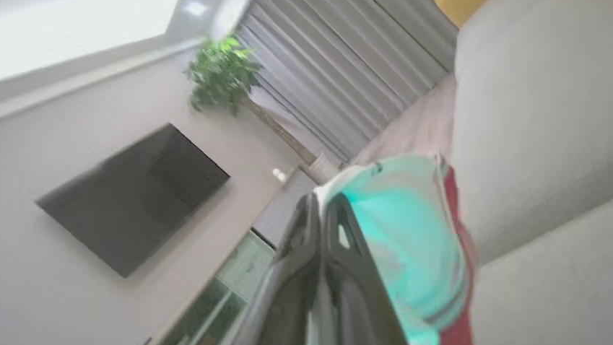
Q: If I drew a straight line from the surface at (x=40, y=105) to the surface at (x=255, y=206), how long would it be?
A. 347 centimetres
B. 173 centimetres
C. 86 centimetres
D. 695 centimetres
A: B
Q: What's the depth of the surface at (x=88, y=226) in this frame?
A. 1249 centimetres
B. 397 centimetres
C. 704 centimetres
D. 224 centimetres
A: D
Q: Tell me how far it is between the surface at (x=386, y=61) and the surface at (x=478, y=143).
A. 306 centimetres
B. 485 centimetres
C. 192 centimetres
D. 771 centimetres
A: A
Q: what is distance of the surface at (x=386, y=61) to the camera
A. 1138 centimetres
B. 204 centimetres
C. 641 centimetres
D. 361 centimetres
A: D
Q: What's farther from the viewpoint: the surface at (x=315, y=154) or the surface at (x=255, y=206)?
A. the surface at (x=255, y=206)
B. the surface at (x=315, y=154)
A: B
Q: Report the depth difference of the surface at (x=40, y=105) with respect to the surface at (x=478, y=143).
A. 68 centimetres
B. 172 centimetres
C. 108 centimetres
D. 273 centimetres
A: B
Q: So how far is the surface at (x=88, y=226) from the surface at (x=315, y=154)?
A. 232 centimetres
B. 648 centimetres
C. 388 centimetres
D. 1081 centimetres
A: A
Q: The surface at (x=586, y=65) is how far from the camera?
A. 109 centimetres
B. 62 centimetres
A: B
